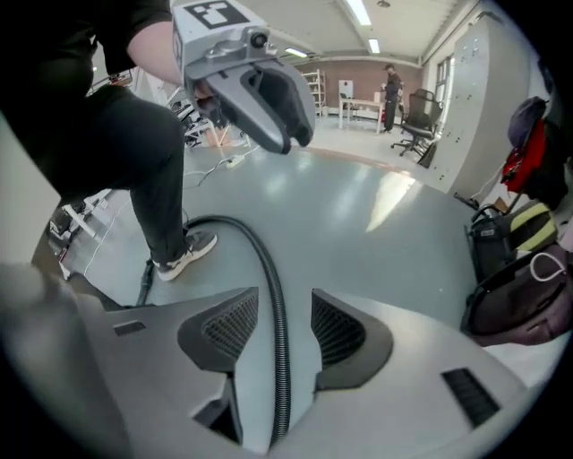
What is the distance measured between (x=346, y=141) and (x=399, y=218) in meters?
2.450

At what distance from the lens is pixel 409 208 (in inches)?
21.45

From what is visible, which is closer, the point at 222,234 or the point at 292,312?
the point at 292,312

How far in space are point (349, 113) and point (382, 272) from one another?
524.1 cm

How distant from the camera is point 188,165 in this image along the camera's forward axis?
4.444 feet

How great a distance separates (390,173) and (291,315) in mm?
1028

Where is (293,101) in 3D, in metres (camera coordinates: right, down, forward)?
(0.010, -0.123, 0.109)

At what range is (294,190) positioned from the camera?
721mm

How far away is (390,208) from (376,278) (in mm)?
387

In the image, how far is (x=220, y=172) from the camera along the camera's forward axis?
1.017 m

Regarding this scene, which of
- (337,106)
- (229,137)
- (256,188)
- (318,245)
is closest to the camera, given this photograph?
(318,245)

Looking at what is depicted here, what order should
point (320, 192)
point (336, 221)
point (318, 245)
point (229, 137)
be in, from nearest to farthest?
point (318, 245) → point (336, 221) → point (320, 192) → point (229, 137)

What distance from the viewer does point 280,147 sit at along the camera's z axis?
0.103 m

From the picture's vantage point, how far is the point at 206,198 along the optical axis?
78.1 cm

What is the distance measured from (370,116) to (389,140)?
287.0 cm

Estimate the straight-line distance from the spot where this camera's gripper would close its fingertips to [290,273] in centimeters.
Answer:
33.7

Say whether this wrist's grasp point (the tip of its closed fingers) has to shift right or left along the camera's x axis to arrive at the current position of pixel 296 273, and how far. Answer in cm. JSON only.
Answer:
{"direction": "right", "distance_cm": 4.9}

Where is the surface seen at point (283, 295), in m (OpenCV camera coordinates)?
(-0.001, 0.213, 0.379)

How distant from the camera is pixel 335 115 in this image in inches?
169.40

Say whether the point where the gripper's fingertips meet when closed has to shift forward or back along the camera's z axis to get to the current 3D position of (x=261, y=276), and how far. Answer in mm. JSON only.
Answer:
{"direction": "forward", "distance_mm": 318}

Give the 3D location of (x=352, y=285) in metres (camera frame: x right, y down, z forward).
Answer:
(0.211, 0.188, 0.370)

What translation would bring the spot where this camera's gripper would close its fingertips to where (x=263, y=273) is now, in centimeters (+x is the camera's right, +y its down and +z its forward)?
(-5.9, 11.1, 32.4)

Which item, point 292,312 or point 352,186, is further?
point 352,186

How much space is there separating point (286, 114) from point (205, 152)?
204.9 centimetres

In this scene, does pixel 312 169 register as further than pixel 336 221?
Yes

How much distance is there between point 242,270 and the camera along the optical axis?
1.465 feet

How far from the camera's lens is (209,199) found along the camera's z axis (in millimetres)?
769
